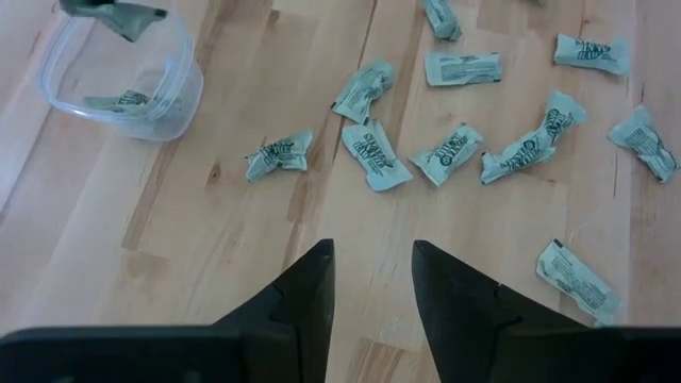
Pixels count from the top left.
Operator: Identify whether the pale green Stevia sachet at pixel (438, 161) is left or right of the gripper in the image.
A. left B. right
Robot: B.
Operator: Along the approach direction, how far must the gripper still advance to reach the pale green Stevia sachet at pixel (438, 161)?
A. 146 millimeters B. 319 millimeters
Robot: A.
